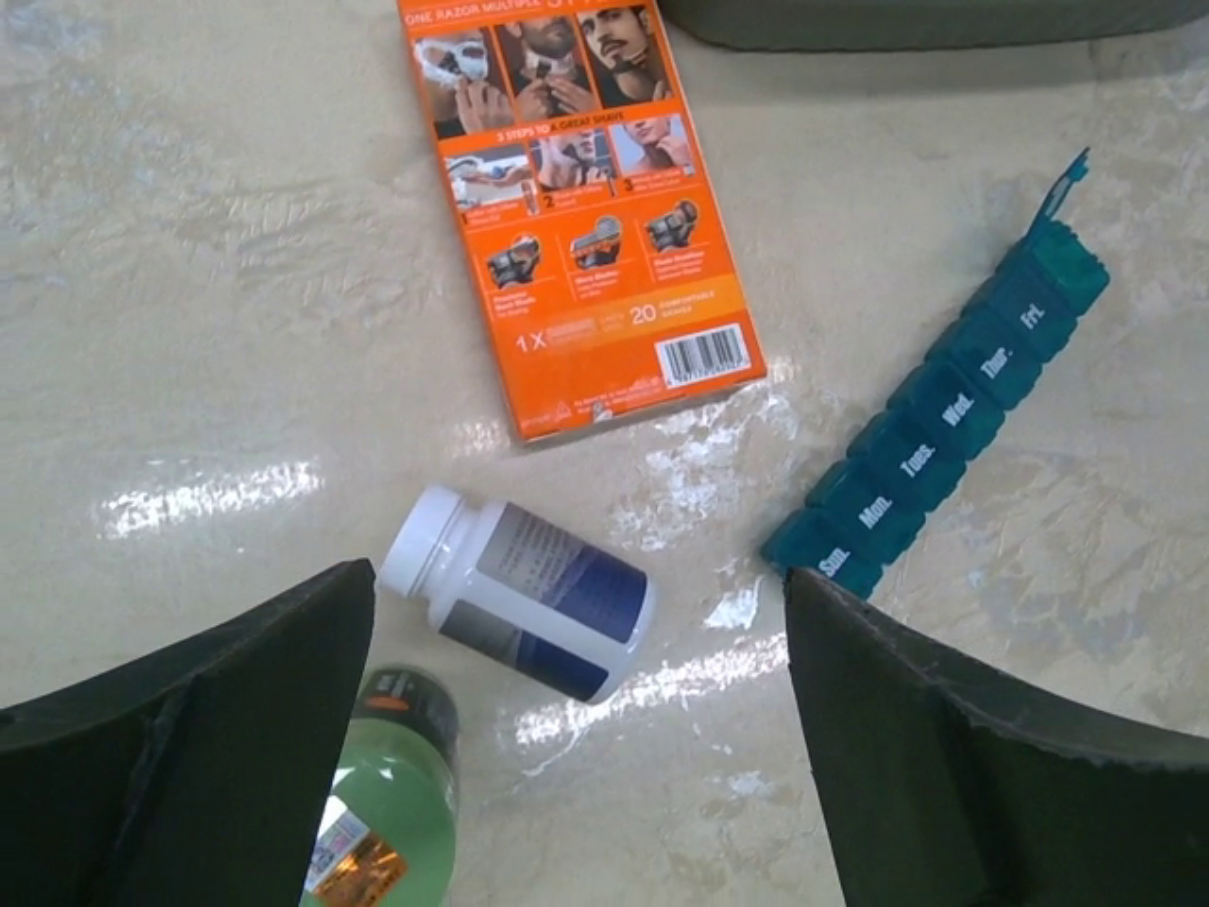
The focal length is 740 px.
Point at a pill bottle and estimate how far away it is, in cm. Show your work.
Position in the image: (514, 586)
Edge pixels: (401, 531), (636, 648)
Apparent size = √((636 − 401)² + (648 − 531)²) = 263 px
Physical size ≈ 8.4 cm
Depth = focal length × physical size / apparent size = 740 × 8.4 / 263 = 23.6 cm
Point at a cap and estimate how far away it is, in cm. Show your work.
Position in the image: (408, 558)
Edge pixels: (394, 589), (445, 488)
Apparent size = √((445 − 394)² + (589 − 488)²) = 113 px
Physical size ≈ 3.7 cm
Depth = focal length × physical size / apparent size = 740 × 3.7 / 113 = 24.2 cm
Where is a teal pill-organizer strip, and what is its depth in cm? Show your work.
Position in the image: (866, 509)
Edge pixels: (925, 355), (1003, 418)
Apparent size = √((1003 − 925)² + (418 − 355)²) = 100 px
Physical size ≈ 4.1 cm
Depth = focal length × physical size / apparent size = 740 × 4.1 / 100 = 30.3 cm
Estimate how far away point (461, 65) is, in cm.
27.2
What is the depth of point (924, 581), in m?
0.32
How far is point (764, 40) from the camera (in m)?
0.31
